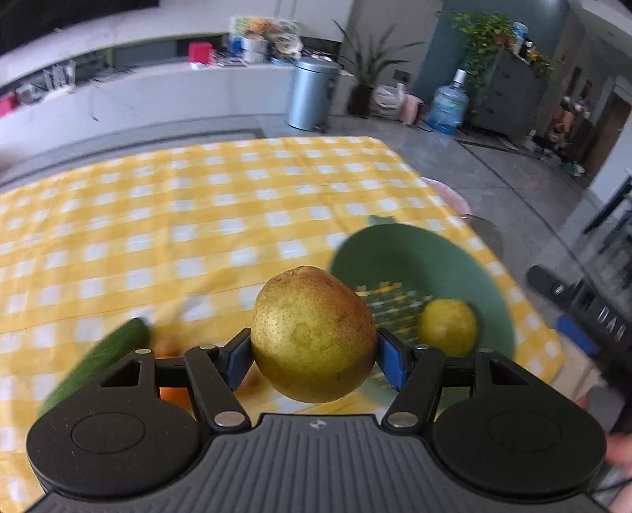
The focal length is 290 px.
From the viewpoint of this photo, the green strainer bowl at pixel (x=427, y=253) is 13 inches away.
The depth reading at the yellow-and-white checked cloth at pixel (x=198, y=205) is 15 inches.
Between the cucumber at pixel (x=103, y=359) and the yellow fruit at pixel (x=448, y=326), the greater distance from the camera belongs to the yellow fruit.
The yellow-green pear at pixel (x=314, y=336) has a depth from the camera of 4 inches.
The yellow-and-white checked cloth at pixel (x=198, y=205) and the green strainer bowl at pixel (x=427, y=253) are 12 inches apart.
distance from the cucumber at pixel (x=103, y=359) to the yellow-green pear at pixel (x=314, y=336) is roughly 8 inches
